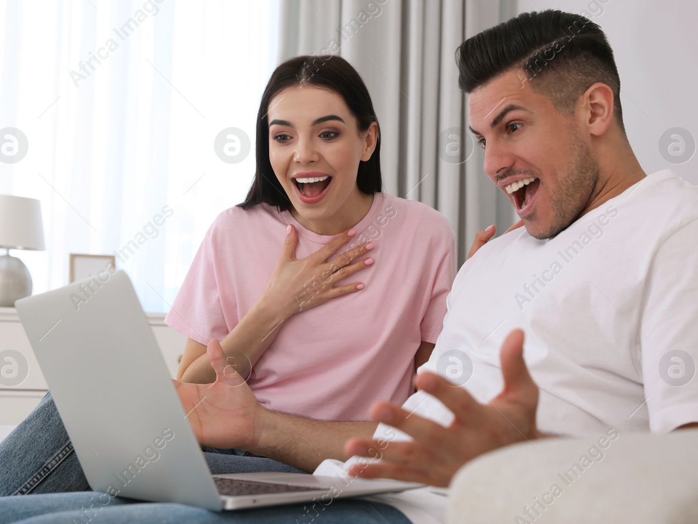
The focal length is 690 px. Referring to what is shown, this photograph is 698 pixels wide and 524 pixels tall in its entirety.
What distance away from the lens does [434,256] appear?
146cm

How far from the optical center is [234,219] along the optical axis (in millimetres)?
1520

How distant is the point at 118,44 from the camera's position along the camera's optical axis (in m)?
2.74

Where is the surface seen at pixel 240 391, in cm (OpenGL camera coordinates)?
(-18, -22, -116)

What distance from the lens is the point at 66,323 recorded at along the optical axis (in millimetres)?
765

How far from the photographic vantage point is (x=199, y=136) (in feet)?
9.03

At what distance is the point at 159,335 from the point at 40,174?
0.91 metres

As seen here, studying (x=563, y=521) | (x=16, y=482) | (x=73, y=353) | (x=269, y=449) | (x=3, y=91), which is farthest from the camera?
(x=3, y=91)

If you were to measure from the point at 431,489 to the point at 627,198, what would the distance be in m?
0.47

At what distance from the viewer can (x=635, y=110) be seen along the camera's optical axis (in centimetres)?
152

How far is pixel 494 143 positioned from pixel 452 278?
448 millimetres

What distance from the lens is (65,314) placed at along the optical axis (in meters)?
0.76

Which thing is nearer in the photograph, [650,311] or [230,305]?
[650,311]

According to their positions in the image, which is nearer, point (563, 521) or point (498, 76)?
point (563, 521)

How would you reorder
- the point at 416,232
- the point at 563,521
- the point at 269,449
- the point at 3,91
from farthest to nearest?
the point at 3,91 → the point at 416,232 → the point at 269,449 → the point at 563,521

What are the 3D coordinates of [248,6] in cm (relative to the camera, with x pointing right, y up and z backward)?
(-41, 105, -281)

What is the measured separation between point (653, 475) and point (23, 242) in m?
2.28

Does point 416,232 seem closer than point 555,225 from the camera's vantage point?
No

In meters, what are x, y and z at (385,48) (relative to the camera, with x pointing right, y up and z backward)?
(0.14, 0.83, -2.66)

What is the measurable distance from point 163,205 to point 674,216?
2203 mm

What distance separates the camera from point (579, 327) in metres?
0.86

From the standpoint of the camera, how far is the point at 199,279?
1495mm

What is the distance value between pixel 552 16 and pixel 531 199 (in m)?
0.30
